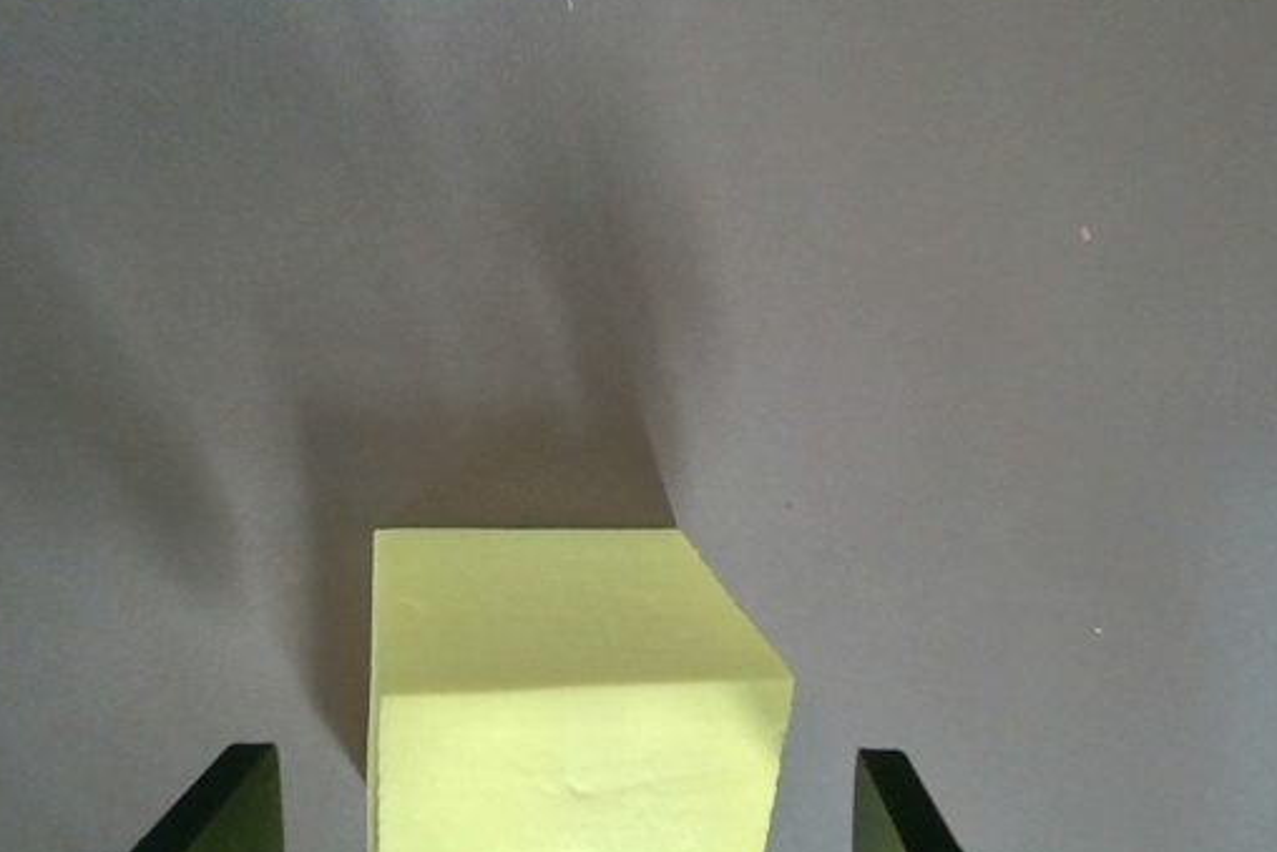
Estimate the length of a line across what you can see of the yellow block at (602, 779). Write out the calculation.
True size ≈ 6.2 cm
Edge pixels: (370, 779), (775, 779)
Apparent size = 775 - 370 = 405 px
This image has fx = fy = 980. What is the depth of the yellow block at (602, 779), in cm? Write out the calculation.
Distance from the camera = focal length × true size / apparent size = 980 × 6.2 / 405 = 15.0 cm
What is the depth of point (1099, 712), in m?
0.250
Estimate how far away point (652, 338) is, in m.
0.190
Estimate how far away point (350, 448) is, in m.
0.182
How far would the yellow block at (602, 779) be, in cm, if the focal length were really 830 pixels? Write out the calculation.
Distance from the camera = focal length × true size / apparent size = 830 × 6.2 / 405 = 12.7 cm
